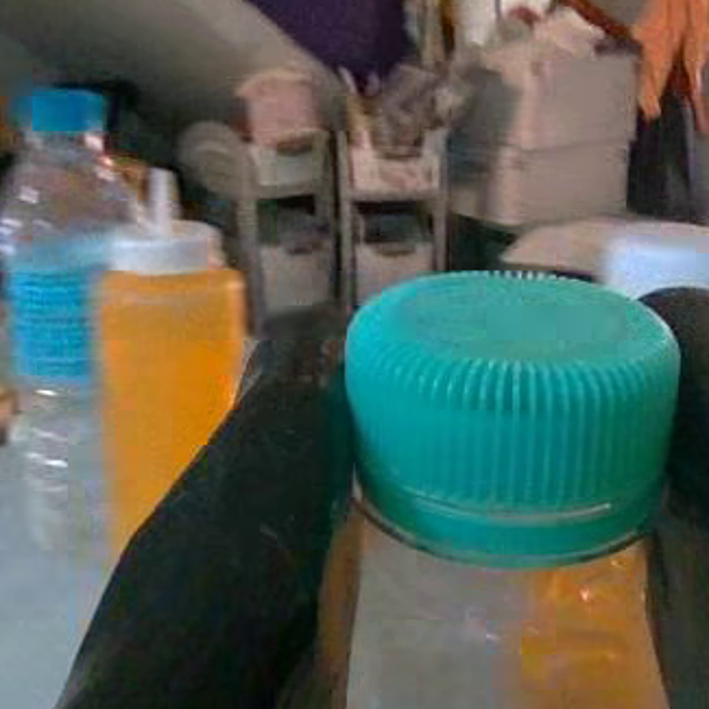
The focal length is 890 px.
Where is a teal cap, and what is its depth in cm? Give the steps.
Pixel: (513, 411)
Endpoints: (354, 419), (670, 419)
Size in the image = 670 - 354 = 316 px
Actual size: about 2.6 cm
Distance = focal length * actual size / size in the image = 890 * 2.6 / 316 = 7.3 cm
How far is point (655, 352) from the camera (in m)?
0.073
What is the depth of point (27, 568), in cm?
41.3
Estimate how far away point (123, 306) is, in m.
0.319
